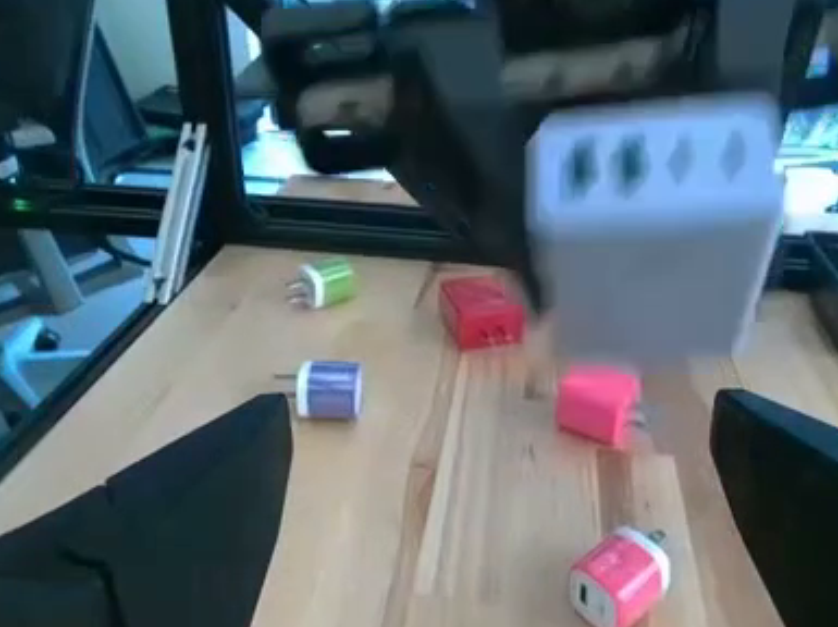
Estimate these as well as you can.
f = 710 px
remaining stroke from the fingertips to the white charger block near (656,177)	3.9 cm
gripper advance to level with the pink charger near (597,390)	26.5 cm
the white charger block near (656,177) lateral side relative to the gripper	right
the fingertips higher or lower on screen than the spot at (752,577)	higher
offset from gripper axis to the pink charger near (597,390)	right: 7.3 cm / down: 13.9 cm
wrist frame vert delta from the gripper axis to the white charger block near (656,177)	up: 2.9 cm
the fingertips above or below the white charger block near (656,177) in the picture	below
